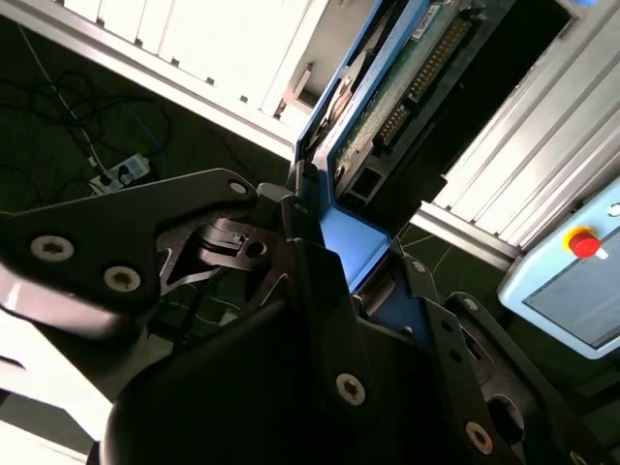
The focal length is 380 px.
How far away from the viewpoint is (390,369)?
83 millimetres

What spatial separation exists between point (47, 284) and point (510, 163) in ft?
1.60

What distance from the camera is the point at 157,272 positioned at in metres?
0.07

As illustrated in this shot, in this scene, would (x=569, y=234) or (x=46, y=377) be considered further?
(x=569, y=234)

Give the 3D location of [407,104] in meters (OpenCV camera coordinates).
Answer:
(0.031, -0.039, 0.118)

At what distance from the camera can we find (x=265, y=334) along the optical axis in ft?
0.25

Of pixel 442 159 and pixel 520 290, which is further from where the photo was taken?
pixel 520 290

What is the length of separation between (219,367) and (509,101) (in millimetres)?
451

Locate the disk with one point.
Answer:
(356, 77)

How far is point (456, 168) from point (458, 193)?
34 millimetres

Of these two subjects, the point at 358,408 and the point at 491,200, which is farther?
the point at 491,200

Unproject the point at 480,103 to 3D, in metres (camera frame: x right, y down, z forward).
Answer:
(0.050, -0.037, 0.110)

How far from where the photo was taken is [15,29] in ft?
3.77

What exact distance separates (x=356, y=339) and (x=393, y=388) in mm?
13

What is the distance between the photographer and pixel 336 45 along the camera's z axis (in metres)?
0.38

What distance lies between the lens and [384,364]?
0.275ft

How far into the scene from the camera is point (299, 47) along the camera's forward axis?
1.288 feet

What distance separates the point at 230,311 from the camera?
5.432 ft
